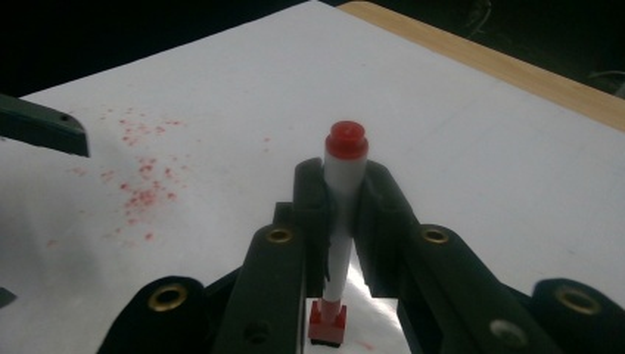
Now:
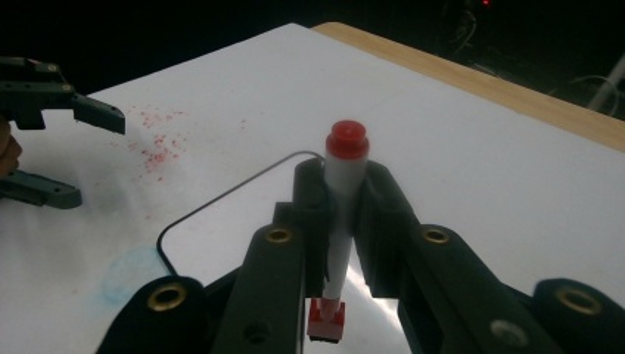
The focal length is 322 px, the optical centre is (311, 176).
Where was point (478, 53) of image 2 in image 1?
[489, 41]
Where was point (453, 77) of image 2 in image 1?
[526, 82]
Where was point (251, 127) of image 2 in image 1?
[279, 150]
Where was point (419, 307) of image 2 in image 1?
on the gripper
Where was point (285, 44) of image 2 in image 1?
[309, 28]
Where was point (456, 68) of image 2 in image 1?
[526, 70]
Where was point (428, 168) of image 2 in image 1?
[543, 230]
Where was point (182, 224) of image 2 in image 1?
hidden
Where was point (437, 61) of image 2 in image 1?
[499, 58]
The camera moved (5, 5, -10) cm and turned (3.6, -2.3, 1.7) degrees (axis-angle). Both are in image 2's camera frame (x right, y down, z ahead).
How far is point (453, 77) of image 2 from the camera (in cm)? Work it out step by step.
Same point in image 1: (526, 82)
Lens distortion: small
Corrected for the turn = (526, 82) rotated by (-3.6, 2.3, -1.7) degrees = (539, 95)
Disparity in x = 539 - 453 = 86 px
Pixels from centre = 539 - 311 = 228 px
Depth = (focal length * move right - pixels from centre * move ahead) / disparity = (322 * 5 - 228 * (-10)) / 86 = (1610 - (-2280)) / 86 = 3890 / 86 = 45.2 cm
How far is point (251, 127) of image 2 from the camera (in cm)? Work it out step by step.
Same point in image 1: (279, 150)
Lens distortion: small
Corrected for the turn = (279, 150) rotated by (-3.6, 2.3, -1.7) degrees = (292, 171)
Disparity in y = 171 - 127 = 44 px
Pixels from centre = 171 - 176 = -5 px
Depth = (focal length * move down - pixels from centre * move ahead) / disparity = (322 * 5 - (-5) * (-10)) / 44 = (1610 - 50) / 44 = 1560 / 44 = 35.5 cm
